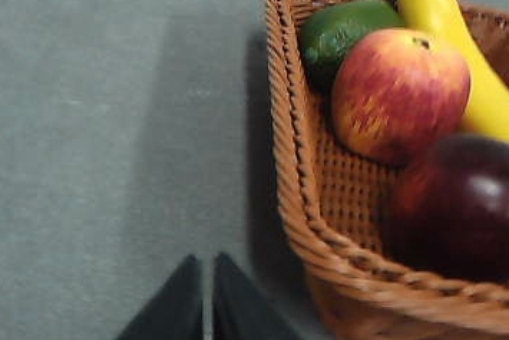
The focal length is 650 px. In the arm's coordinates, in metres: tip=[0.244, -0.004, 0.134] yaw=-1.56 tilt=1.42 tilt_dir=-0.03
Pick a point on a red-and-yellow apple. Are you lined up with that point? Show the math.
Red-and-yellow apple: at (403, 81)
Going straight down, the gripper lands: below the picture
Error right in the picture ≈ 0.108 m
Error up in the picture ≈ 0.201 m
Picture right, in the arm's axes = (cos(yaw), sin(yaw)) = (cos(-1.56), sin(-1.56)) = (0.011, -1.000)
Picture up, in the arm's axes = (-sin(yaw), cos(yaw)) = (1.000, 0.011)
Move = error right × picture right + error up × picture up = 0.108 × (0.011, -1.000) + 0.201 × (1.000, 0.011) = (0.202, -0.106) m
Target = tip + move = (0.244, -0.004) + (0.202, -0.106) = (0.446, -0.110) m
Length of the move = √(0.202² + (-0.106)²) = 0.228 m
Lined up (within 0.02 m)? 0.228 ≥ 0.02, so no
